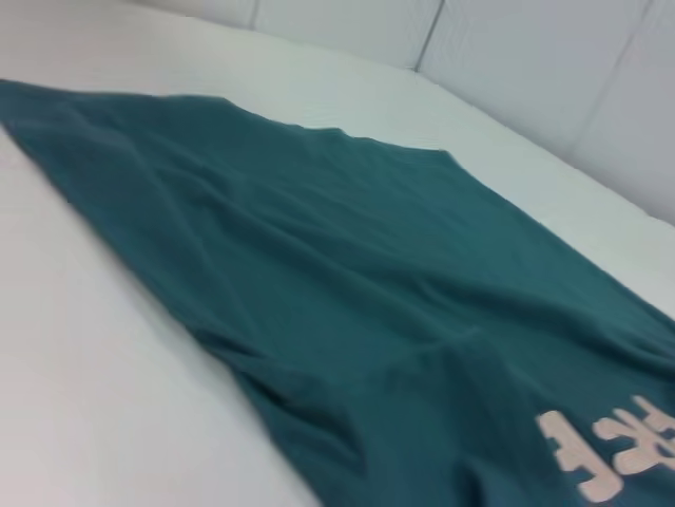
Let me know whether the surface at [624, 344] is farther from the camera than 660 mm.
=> no
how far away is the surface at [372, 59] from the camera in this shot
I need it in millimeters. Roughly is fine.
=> 1242 mm
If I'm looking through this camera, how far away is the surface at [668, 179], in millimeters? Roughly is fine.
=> 958 mm
